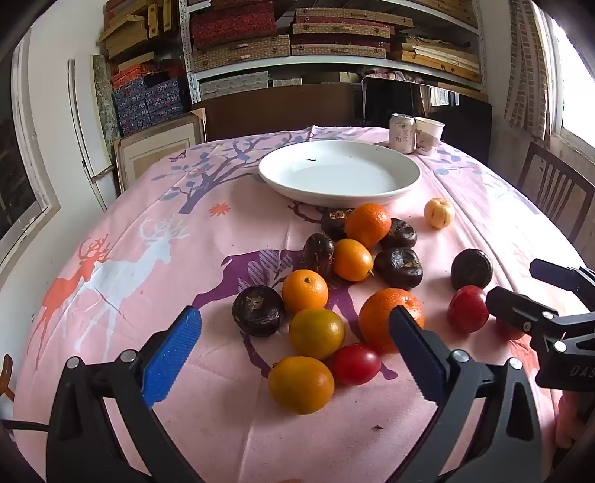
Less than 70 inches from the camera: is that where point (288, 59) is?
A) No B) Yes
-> B
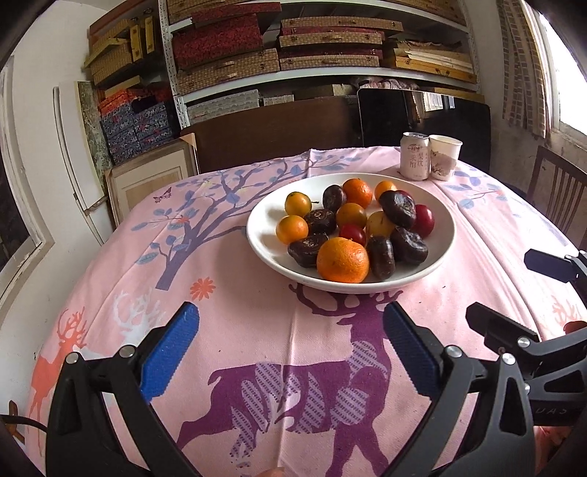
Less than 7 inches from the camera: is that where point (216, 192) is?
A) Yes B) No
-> B
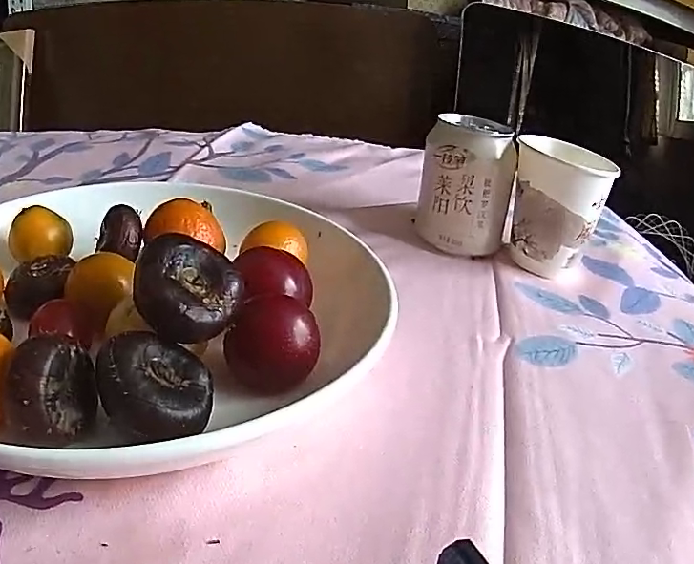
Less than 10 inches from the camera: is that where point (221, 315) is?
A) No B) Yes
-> B
